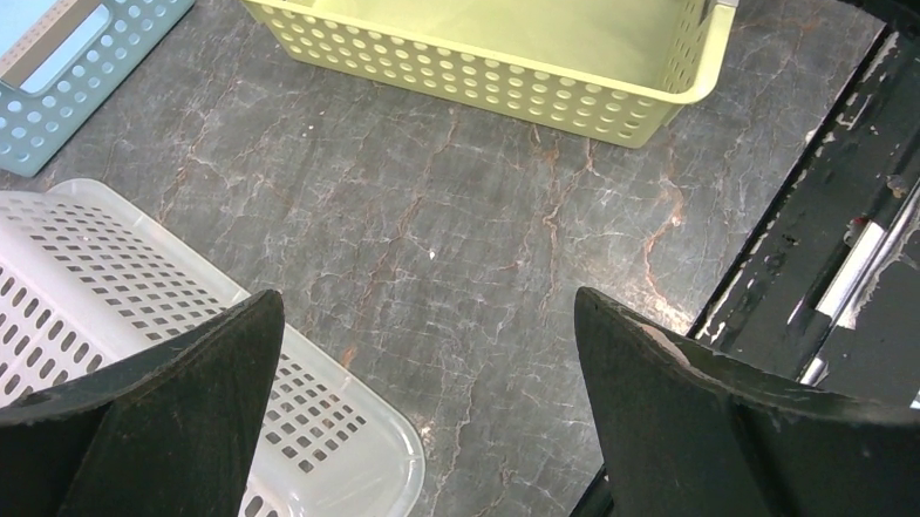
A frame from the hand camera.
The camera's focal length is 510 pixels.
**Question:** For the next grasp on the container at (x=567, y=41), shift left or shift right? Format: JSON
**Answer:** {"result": "right"}

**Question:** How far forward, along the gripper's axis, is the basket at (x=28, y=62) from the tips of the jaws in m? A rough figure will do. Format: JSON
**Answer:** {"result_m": 0.21}

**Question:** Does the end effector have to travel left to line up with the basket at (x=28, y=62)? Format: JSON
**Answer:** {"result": true}

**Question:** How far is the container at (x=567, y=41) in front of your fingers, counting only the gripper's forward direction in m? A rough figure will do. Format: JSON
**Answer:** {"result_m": 0.26}

